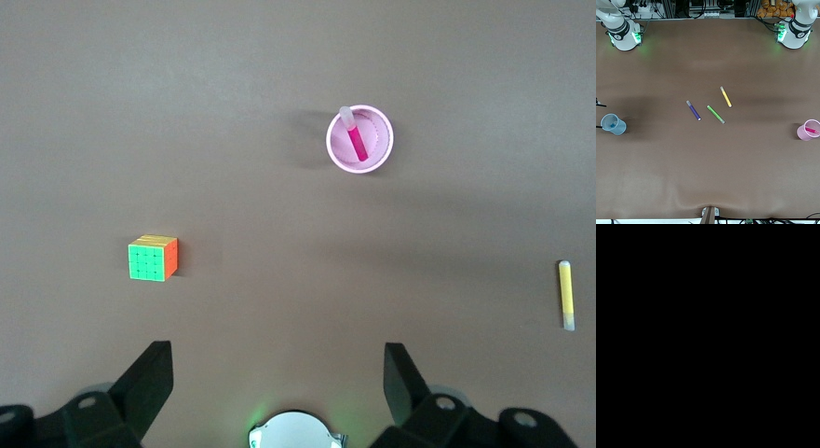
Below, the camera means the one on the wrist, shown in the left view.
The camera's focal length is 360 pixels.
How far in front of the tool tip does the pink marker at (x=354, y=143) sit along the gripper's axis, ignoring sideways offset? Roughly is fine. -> 37 centimetres
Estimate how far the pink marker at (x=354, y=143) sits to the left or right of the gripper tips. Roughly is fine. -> right 9 centimetres
